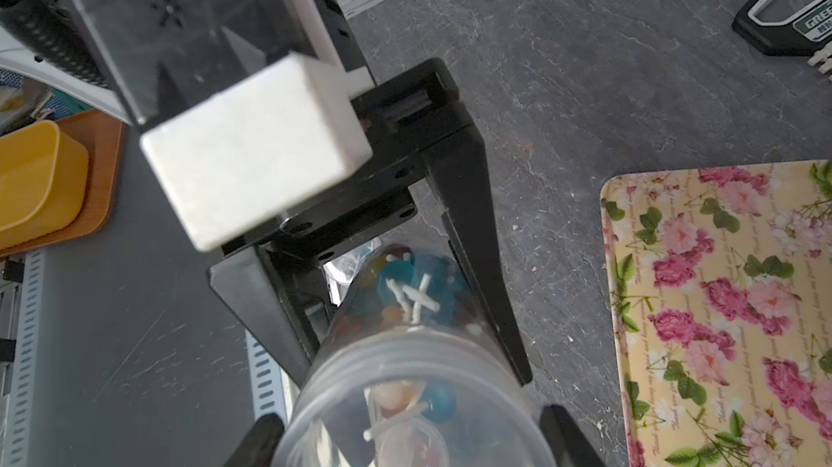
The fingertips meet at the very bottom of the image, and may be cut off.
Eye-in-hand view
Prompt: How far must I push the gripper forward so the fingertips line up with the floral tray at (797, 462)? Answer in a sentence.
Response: In the gripper's forward direction, the gap from the tips to the floral tray at (797, 462) measures 16.3 cm.

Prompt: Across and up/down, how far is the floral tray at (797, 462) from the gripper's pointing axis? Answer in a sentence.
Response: To center the floral tray at (797, 462) on the tool axis, the gripper moves 31.1 cm right and 24.1 cm down.

